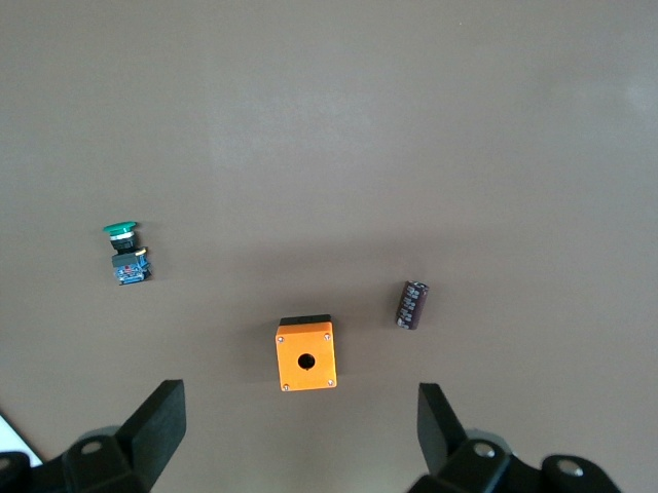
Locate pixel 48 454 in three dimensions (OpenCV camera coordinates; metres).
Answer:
(-0.422, 0.309, 0.589)

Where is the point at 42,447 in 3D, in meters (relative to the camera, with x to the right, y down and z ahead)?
(-0.430, 0.297, 0.587)

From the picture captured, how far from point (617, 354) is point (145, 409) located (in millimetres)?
679

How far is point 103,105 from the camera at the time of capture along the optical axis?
1.643 feet

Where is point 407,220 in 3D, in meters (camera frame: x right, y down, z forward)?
(0.103, -0.038, 0.540)

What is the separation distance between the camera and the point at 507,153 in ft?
1.730

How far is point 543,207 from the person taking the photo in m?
0.543

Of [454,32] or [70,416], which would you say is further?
[70,416]

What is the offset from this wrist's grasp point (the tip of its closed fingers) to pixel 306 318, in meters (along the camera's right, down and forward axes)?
(-0.023, 0.038, 0.388)

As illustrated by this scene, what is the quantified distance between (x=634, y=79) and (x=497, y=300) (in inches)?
13.36

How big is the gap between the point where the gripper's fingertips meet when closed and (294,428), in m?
0.482

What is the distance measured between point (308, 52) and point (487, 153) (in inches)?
10.48

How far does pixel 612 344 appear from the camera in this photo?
585 mm

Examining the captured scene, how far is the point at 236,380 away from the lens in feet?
1.894

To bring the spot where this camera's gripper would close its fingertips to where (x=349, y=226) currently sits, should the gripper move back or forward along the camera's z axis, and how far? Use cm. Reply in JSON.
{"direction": "forward", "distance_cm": 37.6}

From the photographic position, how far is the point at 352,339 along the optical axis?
571 mm

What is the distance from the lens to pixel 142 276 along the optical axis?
0.518 m

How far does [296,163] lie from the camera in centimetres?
52.2

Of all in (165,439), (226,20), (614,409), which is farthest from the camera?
(614,409)

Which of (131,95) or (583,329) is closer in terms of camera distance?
(131,95)

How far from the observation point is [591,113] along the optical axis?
0.521m

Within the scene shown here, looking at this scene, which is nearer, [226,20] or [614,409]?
[226,20]

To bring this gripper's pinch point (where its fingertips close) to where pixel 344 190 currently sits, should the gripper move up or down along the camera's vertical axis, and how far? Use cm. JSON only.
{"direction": "up", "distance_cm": 13.6}

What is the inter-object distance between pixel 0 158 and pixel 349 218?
1.503ft

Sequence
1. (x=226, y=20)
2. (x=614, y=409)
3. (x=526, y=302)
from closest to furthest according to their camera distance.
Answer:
1. (x=226, y=20)
2. (x=526, y=302)
3. (x=614, y=409)

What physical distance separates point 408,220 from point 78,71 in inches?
18.17

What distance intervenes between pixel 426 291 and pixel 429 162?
0.564ft
